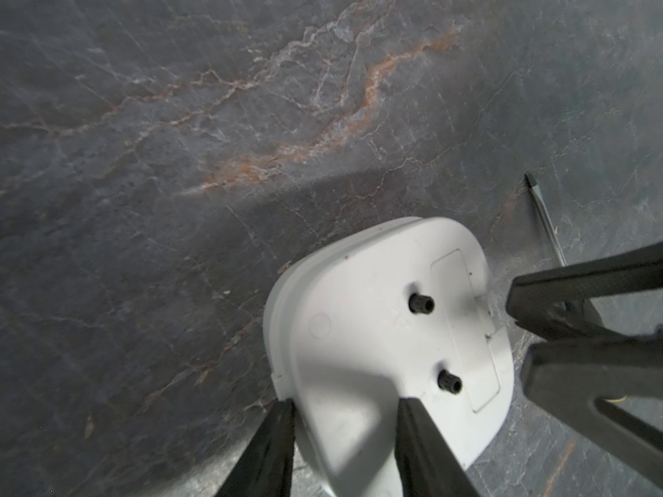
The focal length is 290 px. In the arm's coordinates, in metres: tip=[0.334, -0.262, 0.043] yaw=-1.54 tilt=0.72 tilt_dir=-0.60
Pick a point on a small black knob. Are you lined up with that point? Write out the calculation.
Small black knob: pixel (420, 303)
Going straight down, the gripper lands at: (341, 418)
Offset right in the image: about 0.026 m
Offset up in the image: about 0.034 m
Image right, in the arm's axes = (cos(yaw), sin(yaw)) = (cos(-1.54), sin(-1.54)) = (0.031, -1.000)
Image up, in the arm's axes = (-sin(yaw), cos(yaw)) = (1.000, 0.031)
Move = offset right * image right + offset up * image up = 0.026 * (0.031, -1.000) + 0.034 * (1.000, 0.031) = (0.035, -0.025) m
Goal = tip + move = (0.334, -0.262) + (0.035, -0.025) = (0.369, -0.287) m
Distance to move = sqrt(0.035^2 + (-0.025)^2) = 0.043 m
Lined up (within 0.02 m)? 0.043 >= 0.02, so no
